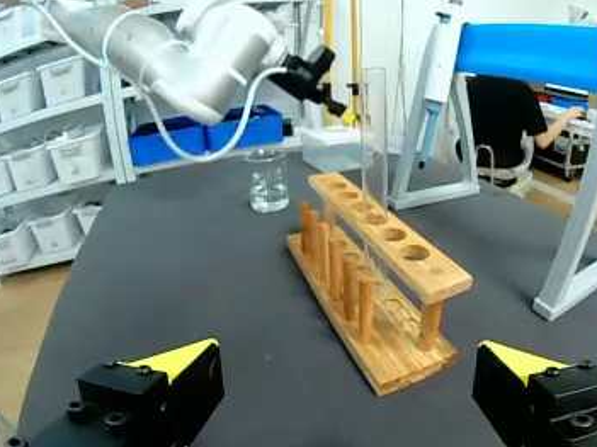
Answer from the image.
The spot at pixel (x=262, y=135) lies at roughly 189.4cm from the camera.
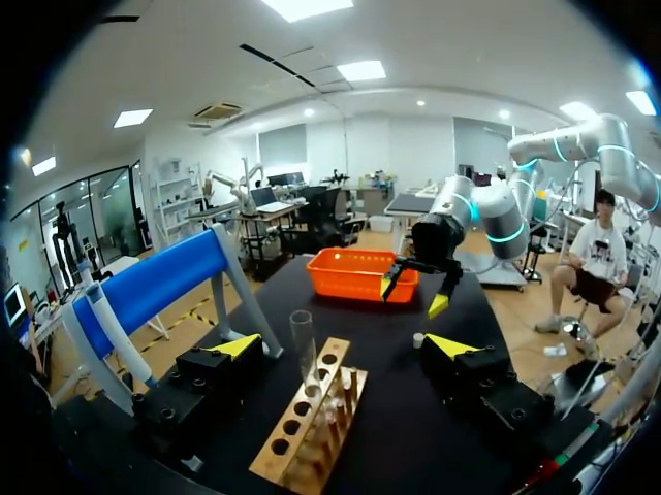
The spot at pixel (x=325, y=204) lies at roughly 227.4cm from the camera.
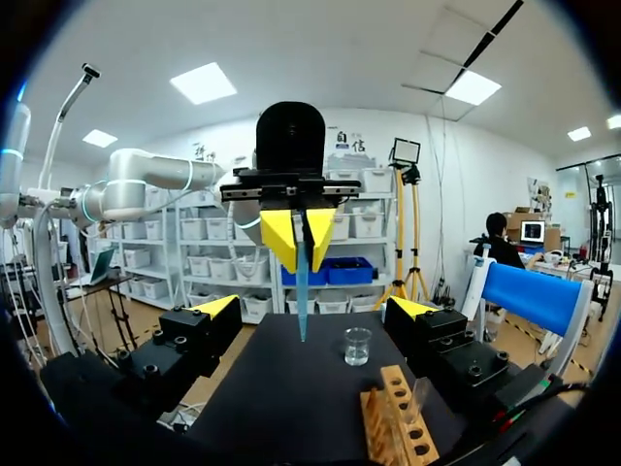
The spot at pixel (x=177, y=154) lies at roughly 254.6cm from the camera.
